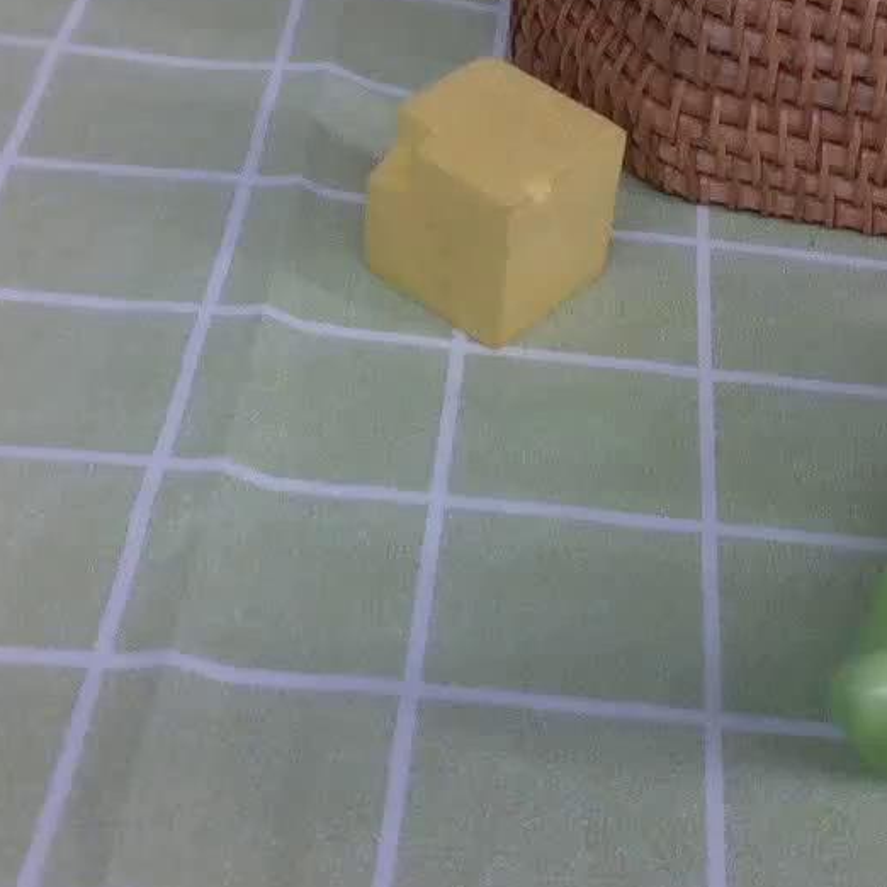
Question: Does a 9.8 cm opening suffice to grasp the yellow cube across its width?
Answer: yes

